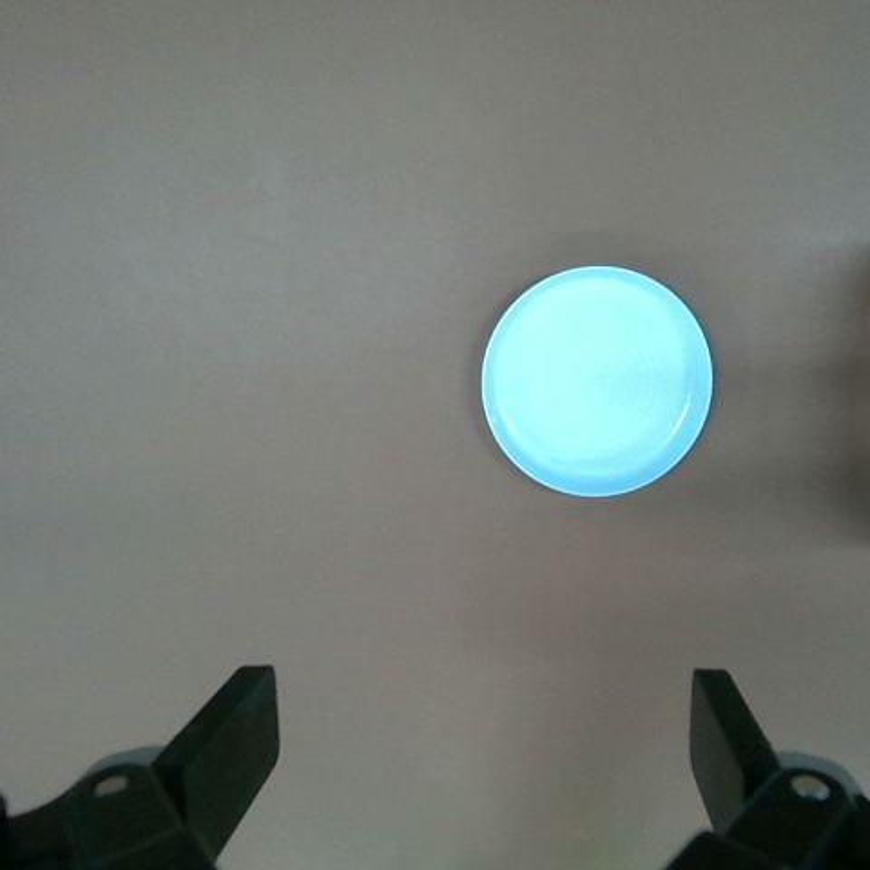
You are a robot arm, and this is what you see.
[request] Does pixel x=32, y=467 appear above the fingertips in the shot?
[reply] yes
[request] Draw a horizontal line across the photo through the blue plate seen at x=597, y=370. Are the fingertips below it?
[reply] yes
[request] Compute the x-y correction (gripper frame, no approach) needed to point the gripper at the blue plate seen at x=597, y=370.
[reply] right 6.6 centimetres; up 8.5 centimetres
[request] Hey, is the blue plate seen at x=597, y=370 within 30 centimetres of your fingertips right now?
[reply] no
